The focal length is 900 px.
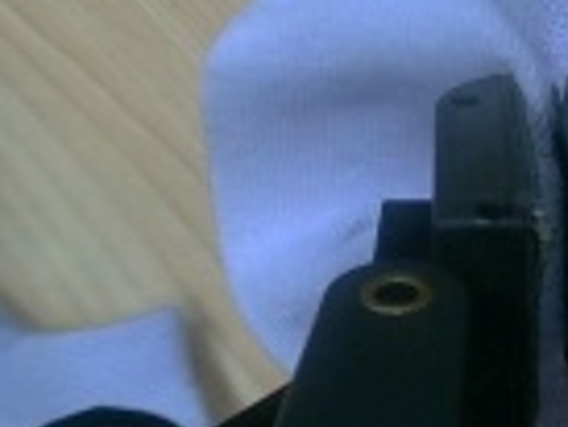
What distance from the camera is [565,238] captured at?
0.087 m

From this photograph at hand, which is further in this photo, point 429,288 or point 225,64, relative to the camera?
point 225,64

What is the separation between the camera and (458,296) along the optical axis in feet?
0.227

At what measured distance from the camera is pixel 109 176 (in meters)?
0.226

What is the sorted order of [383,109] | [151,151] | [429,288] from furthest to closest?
[151,151] > [383,109] > [429,288]

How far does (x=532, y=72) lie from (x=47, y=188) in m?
0.155

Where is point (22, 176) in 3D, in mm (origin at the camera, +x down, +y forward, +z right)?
(-10, 233, -62)

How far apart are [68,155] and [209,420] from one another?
79 millimetres

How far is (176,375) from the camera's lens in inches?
7.54

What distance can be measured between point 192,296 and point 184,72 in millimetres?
59

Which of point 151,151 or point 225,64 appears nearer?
point 225,64

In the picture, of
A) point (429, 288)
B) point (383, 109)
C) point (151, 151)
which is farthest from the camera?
point (151, 151)

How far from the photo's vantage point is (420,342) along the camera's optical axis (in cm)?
6.5

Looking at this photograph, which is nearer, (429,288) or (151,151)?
(429,288)

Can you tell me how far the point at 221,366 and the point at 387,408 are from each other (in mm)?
143

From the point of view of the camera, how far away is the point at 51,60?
0.245 metres

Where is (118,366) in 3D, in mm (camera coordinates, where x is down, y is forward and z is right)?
(30, 195, -32)

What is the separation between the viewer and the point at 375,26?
0.099 metres

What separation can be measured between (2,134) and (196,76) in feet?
0.165

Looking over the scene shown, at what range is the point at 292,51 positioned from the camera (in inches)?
3.99

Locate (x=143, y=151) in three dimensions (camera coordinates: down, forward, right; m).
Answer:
(-0.016, 0.226, -0.033)

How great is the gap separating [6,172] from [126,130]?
0.030 m

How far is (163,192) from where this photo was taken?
0.220 meters
